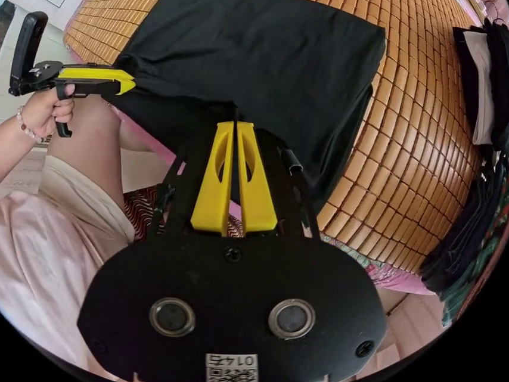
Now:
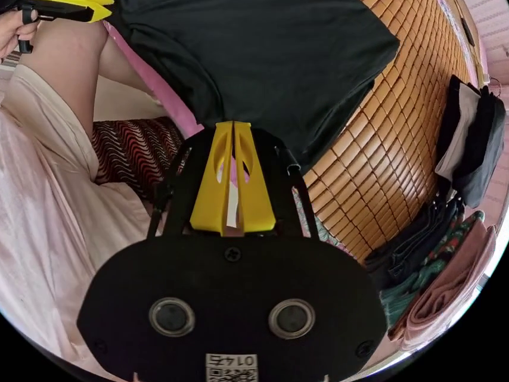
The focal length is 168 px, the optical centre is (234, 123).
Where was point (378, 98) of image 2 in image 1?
[381, 101]
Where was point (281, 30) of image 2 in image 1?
[258, 74]
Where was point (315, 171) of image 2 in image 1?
[332, 204]
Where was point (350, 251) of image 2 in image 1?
[400, 266]
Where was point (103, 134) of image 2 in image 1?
[135, 203]
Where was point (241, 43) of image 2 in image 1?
[225, 100]
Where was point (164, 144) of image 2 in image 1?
hidden
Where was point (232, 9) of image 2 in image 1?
[210, 70]
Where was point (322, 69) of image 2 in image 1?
[309, 98]
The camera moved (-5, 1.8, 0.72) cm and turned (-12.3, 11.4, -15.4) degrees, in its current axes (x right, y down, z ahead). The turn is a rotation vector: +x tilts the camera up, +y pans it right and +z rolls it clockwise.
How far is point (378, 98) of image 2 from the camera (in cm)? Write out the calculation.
Match in image 1: (381, 101)
Lens distortion: too large to triangulate
Depth by eye ~ 20.6 cm
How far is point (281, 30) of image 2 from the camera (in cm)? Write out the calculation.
Match in image 1: (258, 74)
Lens distortion: too large to triangulate
Depth by eye ~ 20.0 cm
